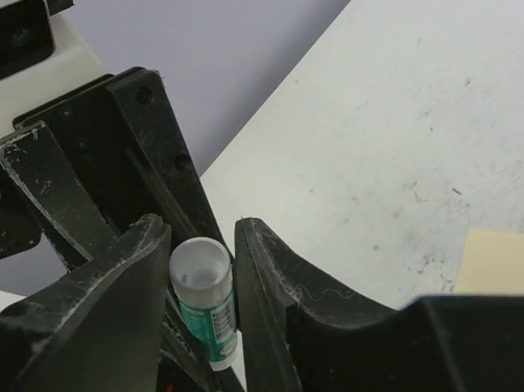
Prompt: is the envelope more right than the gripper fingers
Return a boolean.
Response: True

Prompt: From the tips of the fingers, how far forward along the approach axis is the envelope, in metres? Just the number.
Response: 0.126

